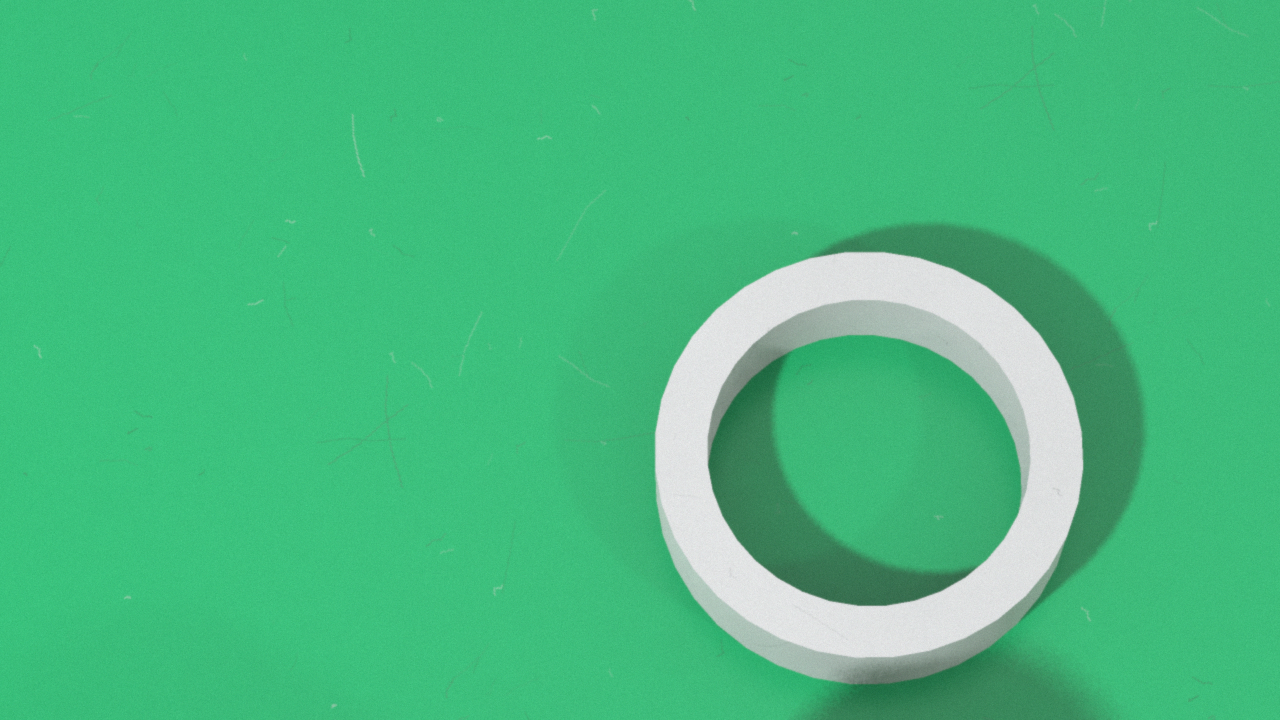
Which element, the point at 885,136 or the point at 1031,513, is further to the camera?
the point at 885,136

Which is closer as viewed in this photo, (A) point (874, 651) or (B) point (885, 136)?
(A) point (874, 651)

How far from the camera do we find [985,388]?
0.848 m

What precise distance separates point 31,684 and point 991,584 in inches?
8.98

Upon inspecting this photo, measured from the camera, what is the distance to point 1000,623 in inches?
31.97

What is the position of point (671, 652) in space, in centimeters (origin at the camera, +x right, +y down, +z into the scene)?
(0.7, 6.9, 82.8)

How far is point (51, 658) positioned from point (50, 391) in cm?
6.8

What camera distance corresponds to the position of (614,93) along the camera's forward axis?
2.881 ft

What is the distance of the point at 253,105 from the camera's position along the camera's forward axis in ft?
2.882

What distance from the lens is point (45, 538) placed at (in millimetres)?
840

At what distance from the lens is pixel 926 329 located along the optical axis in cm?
84.2

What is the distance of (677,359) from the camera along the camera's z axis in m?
0.853

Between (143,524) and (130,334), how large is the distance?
0.162 ft

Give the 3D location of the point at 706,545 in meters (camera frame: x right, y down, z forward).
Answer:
(0.015, 0.043, 0.812)

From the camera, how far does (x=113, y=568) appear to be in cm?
83.7

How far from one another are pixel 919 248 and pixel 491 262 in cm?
10.6

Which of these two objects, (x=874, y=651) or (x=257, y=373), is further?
(x=257, y=373)

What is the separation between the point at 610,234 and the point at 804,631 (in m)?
0.120

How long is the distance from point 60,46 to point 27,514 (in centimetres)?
12.4

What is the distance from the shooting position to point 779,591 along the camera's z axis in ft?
2.651

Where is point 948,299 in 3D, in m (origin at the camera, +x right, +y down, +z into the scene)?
(0.074, -0.014, 0.832)
